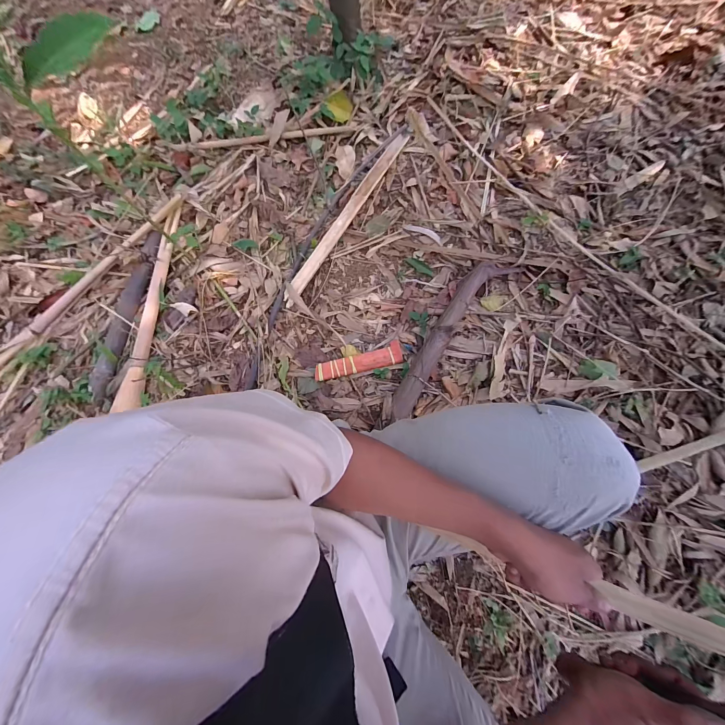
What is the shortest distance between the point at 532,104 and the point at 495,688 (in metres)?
1.673

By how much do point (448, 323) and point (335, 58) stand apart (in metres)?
1.053

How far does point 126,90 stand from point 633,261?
185.0cm

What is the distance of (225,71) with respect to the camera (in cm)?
113.7

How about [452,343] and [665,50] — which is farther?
[665,50]

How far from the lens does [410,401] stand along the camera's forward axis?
752mm

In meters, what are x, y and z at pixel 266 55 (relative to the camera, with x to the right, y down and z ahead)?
(-0.360, -1.155, 1.159)

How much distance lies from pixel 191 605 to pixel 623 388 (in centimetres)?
94.1

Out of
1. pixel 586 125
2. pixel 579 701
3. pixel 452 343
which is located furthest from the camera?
pixel 586 125

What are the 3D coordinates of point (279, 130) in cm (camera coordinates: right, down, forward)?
(-27.9, -77.7, 103.4)

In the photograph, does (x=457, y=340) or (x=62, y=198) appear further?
(x=62, y=198)

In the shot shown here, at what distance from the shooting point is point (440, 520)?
30.4 centimetres

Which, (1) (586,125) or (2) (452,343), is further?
(1) (586,125)

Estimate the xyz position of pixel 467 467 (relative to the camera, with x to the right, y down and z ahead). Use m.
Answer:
(0.128, 0.128, 0.377)

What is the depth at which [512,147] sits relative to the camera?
1050 mm

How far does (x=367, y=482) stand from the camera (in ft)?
0.998

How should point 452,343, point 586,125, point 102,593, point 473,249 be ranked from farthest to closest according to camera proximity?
point 586,125
point 473,249
point 452,343
point 102,593

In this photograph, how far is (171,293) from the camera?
892mm

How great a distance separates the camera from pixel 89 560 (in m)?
0.082

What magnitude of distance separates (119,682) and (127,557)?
2.8 cm

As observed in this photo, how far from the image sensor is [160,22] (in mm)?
1297

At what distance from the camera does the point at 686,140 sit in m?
1.016
